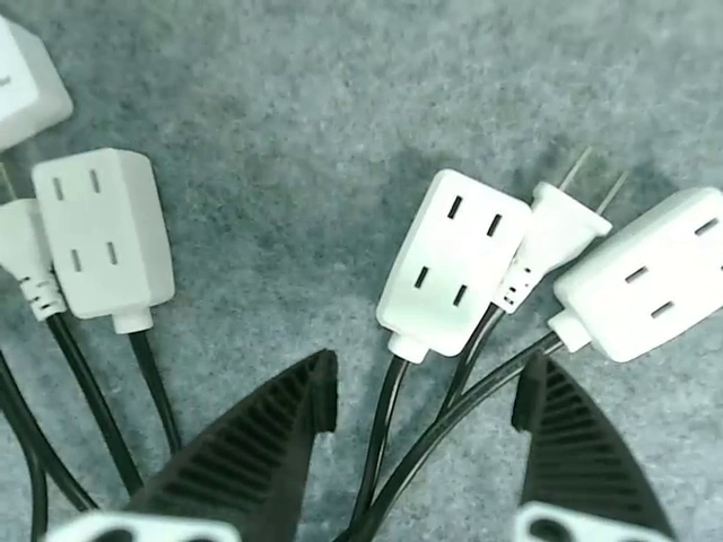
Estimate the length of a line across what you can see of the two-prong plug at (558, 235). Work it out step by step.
Actual span ≈ 2.0 cm
Opposite edges: (532, 204), (576, 256)
Span in the image = √((576 - 532)² + (256 - 204)²) = 68 px
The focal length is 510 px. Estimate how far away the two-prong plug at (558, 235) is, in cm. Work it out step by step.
Distance from the camera = focal length × actual span / span in the image = 510 × 2.0 / 68 = 15.0 cm
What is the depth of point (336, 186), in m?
0.162
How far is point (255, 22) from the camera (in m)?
0.158
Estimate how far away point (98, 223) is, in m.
0.150
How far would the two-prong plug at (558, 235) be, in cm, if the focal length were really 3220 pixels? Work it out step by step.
Distance from the camera = focal length × actual span / span in the image = 3220 × 2.0 / 68 = 94.7 cm
